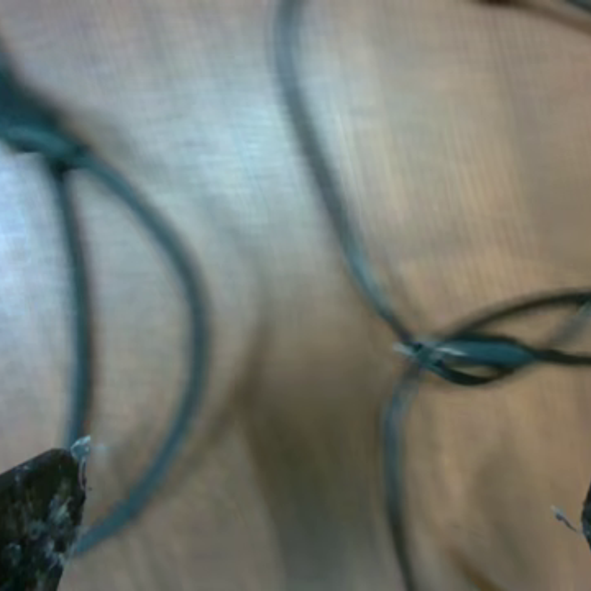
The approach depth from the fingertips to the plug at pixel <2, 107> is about 7.3 cm.
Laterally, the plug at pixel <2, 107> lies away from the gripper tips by 8.7 cm left.
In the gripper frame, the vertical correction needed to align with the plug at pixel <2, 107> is 5.6 cm up.
